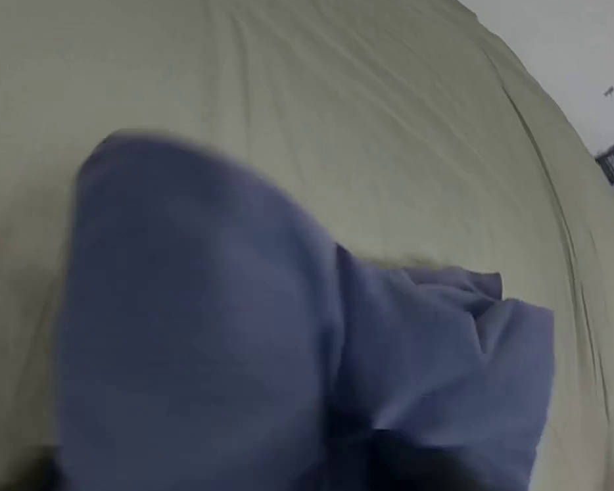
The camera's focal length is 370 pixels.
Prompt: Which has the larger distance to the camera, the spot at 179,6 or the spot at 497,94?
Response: The spot at 497,94

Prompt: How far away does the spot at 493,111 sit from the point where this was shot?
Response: Approximately 0.402 m

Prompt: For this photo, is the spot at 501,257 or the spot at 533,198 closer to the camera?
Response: The spot at 501,257

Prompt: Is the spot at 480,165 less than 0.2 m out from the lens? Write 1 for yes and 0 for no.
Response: 0

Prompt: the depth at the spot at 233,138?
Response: Approximately 0.163 m

